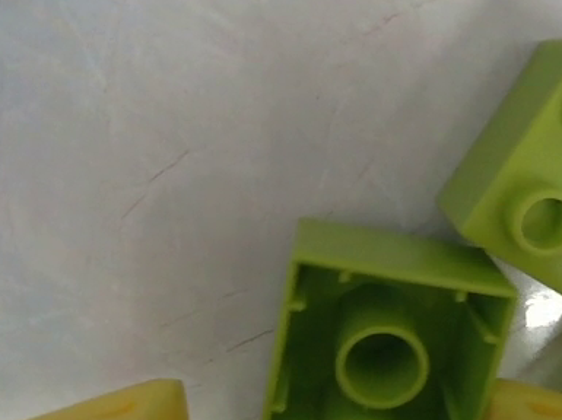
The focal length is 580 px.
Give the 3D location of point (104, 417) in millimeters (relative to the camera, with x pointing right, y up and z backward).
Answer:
(-23, -28, -78)

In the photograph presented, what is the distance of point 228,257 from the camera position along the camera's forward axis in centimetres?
10.3

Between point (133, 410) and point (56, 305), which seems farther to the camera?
point (56, 305)

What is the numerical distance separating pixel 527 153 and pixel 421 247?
2.3 cm

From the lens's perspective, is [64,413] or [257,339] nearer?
[64,413]

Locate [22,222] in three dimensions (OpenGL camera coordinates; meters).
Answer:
(-0.045, -0.002, -0.104)

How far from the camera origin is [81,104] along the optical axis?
0.098m

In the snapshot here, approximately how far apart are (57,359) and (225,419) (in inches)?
1.31

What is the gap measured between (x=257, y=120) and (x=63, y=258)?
43 mm

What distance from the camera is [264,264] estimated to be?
0.336ft

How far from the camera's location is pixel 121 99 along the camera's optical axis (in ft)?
0.318

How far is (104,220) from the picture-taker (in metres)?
0.103

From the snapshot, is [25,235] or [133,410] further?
[25,235]

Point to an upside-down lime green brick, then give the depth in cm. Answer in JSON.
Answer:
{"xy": [377, 403], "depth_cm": 8.3}

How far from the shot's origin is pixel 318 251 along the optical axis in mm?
81

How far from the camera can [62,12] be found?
94 millimetres

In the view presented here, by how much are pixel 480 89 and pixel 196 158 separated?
0.049 metres

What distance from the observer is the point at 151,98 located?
96 mm
